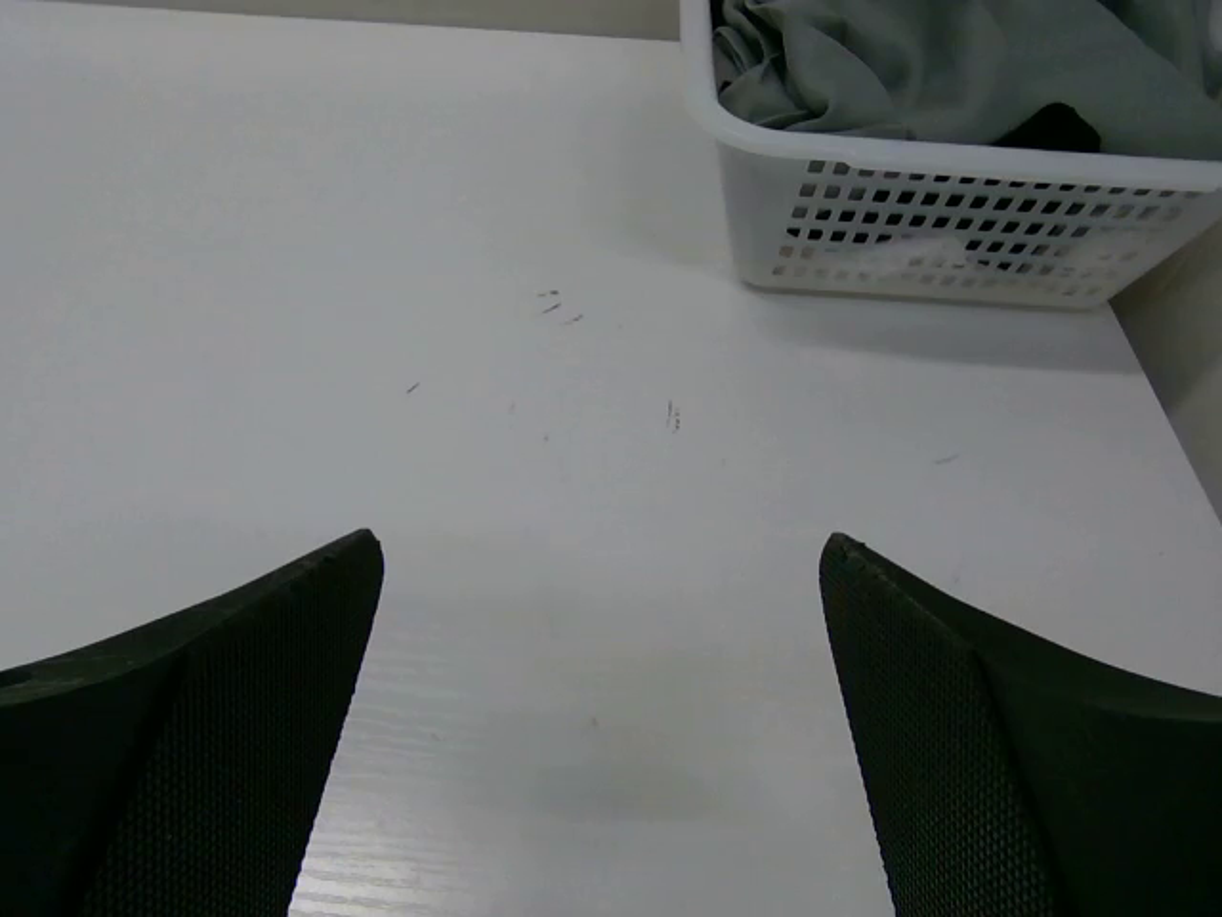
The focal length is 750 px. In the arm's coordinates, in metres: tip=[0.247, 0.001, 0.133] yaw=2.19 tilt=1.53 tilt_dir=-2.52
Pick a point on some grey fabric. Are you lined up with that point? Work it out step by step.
Grey fabric: at (951, 71)
Spot straight below the gripper: (602, 740)
Error right in the image ≈ 0.140 m
Error up in the image ≈ 0.241 m
Image right, in the arm's axes = (cos(yaw), sin(yaw)) = (cos(2.19), sin(2.19)) = (-0.580, 0.814)
Image up, in the arm's axes = (-sin(yaw), cos(yaw)) = (-0.814, -0.580)
Move = error right · image right + error up · image up = 0.140 · (-0.580, 0.814) + 0.241 · (-0.814, -0.580) = (-0.277, -0.026) m
Target = tip + move = (0.247, 0.001) + (-0.277, -0.026) = (-0.030, -0.025) m
Distance to move = √((-0.277)² + (-0.026)²) = 0.278 m
Lined up (within 0.02 m)? 0.278 ≥ 0.02, so no
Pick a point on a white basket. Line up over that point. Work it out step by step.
White basket: at (833, 214)
Spot straight below the gripper: (602, 740)
Error right in the image ≈ 0.096 m
Error up in the image ≈ 0.207 m
Image right, in the arm's axes = (cos(yaw), sin(yaw)) = (cos(2.19), sin(2.19)) = (-0.580, 0.814)
Image up, in the arm's axes = (-sin(yaw), cos(yaw)) = (-0.814, -0.580)
Move = error right · image right + error up · image up = 0.096 · (-0.580, 0.814) + 0.207 · (-0.814, -0.580) = (-0.224, -0.042) m
Target = tip + move = (0.247, 0.001) + (-0.224, -0.042) = (0.023, -0.041) m
Distance to move = √((-0.224)² + (-0.042)²) = 0.228 m
Lined up to begin with (within 0.02 m)? 0.228 ≥ 0.02, so no
